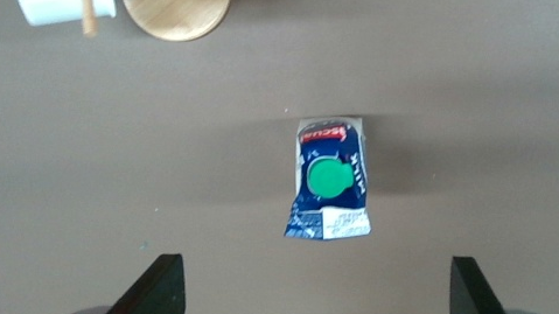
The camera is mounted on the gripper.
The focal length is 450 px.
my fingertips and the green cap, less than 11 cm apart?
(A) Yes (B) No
(B) No
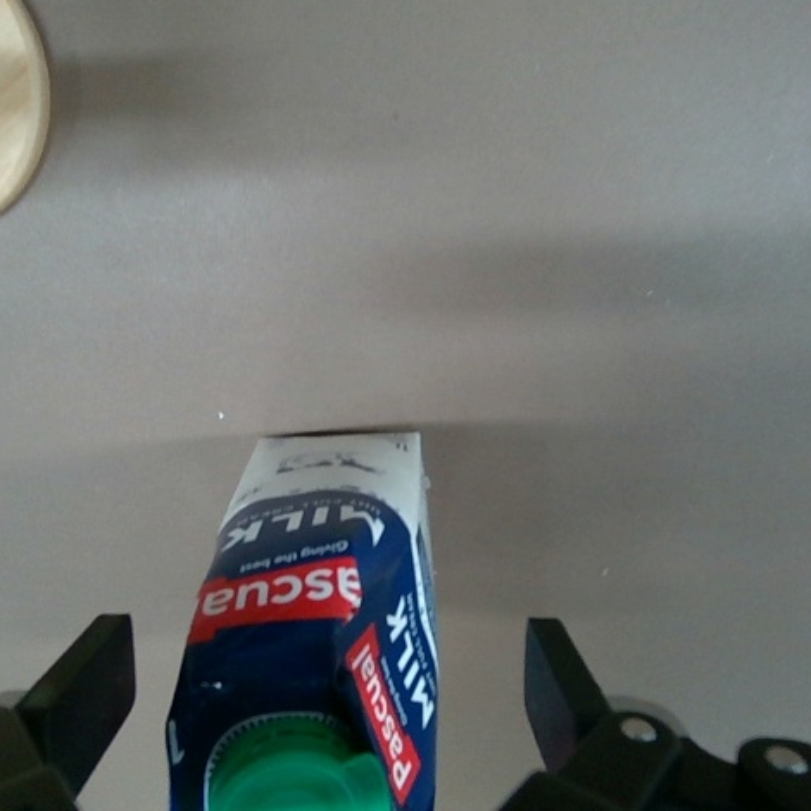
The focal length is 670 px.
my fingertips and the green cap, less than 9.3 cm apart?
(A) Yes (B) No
(A) Yes
